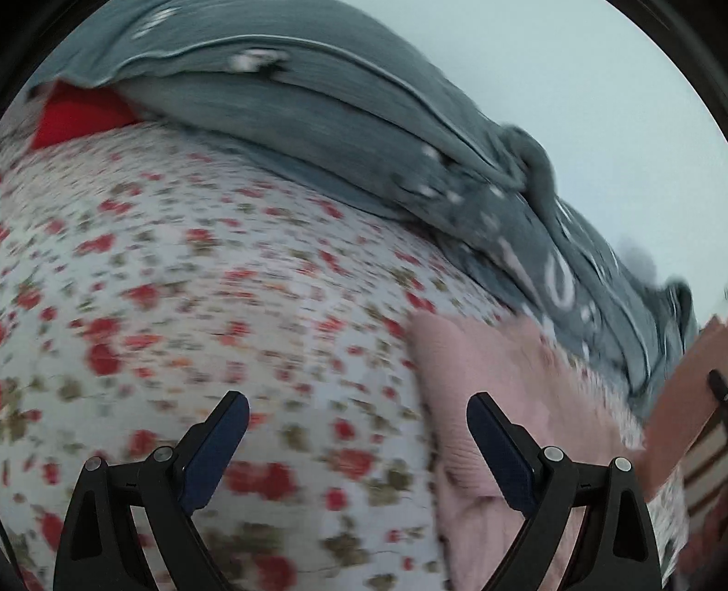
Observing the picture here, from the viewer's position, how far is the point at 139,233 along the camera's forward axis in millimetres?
168

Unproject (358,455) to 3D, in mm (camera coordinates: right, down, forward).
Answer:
(-3, 84, 132)

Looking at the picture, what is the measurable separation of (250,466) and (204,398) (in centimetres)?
4.0

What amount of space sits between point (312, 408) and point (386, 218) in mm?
317

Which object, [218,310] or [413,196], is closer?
[218,310]

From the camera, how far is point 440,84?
318 mm

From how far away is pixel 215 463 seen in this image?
0.226 ft

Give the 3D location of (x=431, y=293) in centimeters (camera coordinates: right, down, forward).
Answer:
(7.6, -0.3, 31.3)

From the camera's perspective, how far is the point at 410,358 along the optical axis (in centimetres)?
21.1

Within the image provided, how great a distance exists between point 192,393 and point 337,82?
32.9cm

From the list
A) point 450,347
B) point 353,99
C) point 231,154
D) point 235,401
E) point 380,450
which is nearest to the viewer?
point 235,401

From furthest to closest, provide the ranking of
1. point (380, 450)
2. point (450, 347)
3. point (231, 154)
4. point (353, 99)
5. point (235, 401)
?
point (231, 154)
point (353, 99)
point (450, 347)
point (380, 450)
point (235, 401)

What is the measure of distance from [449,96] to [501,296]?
1.003 ft

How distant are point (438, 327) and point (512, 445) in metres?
0.142

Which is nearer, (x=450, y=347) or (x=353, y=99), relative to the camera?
(x=450, y=347)

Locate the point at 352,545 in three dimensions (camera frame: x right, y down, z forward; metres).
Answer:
(-0.004, 0.114, 0.092)

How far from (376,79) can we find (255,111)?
151mm

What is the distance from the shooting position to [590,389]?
0.358 m

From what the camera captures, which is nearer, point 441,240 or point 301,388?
point 301,388

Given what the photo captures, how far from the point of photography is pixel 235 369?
0.136m

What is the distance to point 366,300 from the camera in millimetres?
238

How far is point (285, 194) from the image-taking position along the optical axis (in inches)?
12.64

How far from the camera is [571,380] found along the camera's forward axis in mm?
320
